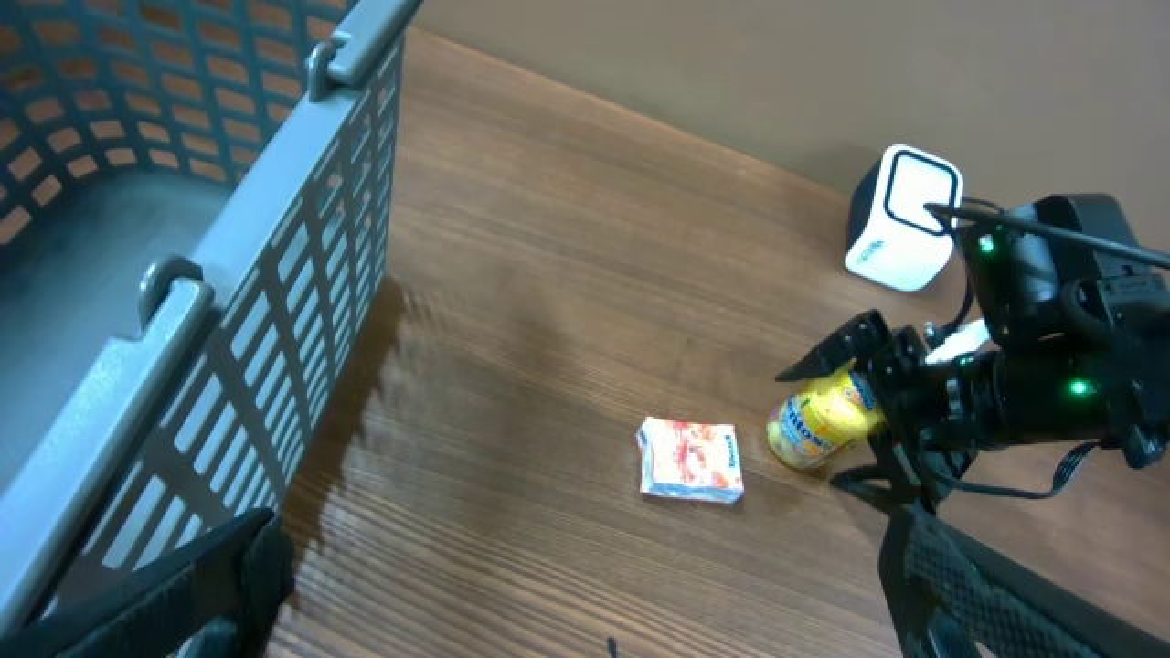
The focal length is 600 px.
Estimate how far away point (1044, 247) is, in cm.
30.1
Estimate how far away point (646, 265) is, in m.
0.557
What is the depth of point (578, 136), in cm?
63.6
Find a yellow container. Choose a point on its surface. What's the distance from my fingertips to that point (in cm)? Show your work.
Where the fingertips would meet: at (580, 540), depth ≈ 9.5 cm
Yellow container: at (830, 413), depth ≈ 41.7 cm
Ahead = object depth - fingertip depth = 41.7 - 9.5 = 32.2 cm
Right of the fingertips ≈ 17.3 cm
Down from the fingertips ≈ 2.5 cm
Total distance = √(ahead² + right² + down²) = √(32.2² + 17.3² + 2.5²) = 36.6 cm
